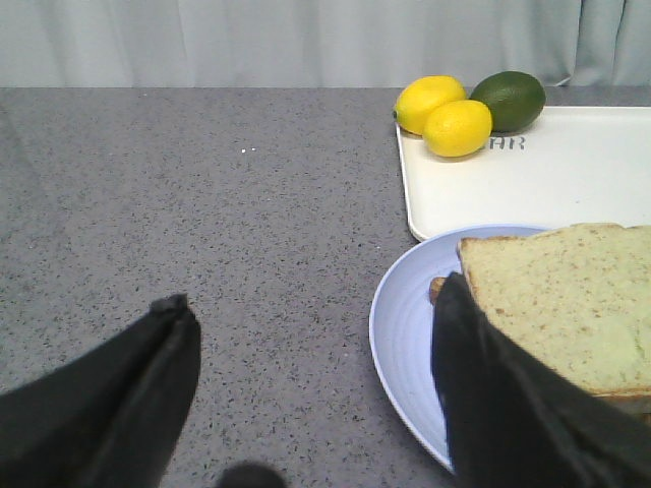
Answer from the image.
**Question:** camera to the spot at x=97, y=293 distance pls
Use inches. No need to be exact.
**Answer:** 16 in.

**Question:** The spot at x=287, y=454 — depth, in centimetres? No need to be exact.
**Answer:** 29 cm.

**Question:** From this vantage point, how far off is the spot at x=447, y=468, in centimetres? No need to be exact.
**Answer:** 28 cm.

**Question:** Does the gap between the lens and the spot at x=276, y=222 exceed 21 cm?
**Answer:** Yes.

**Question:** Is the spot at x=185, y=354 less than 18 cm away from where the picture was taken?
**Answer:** Yes.

